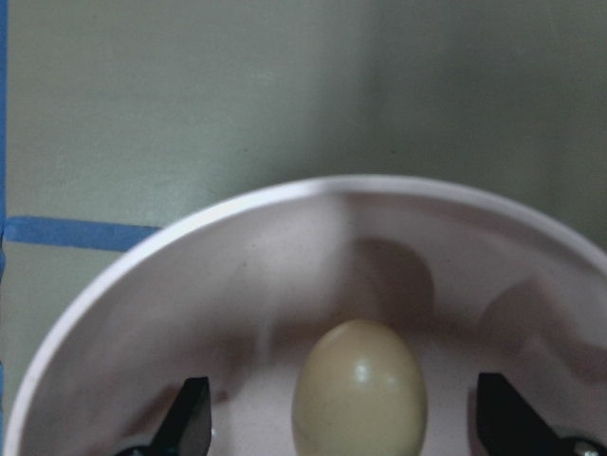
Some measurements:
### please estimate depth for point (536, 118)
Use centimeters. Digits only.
15.6

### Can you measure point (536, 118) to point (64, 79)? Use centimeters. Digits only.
16.5

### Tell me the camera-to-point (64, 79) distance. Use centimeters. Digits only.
15.0

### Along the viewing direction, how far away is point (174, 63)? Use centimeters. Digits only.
15.1

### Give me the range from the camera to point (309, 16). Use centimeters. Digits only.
15.0

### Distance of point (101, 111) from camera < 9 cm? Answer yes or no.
No

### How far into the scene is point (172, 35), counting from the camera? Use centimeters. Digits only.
14.9

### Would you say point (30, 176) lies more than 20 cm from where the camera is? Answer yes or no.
No

